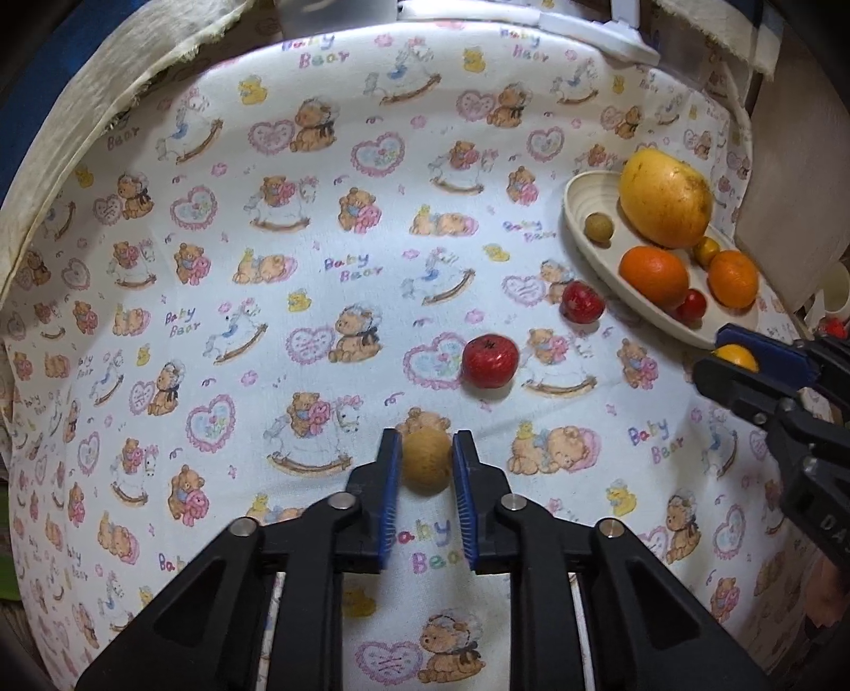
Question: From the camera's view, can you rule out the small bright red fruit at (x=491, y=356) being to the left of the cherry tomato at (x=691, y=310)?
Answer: No.

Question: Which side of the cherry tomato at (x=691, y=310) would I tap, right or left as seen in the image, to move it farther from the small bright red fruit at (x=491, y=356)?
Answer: Left.

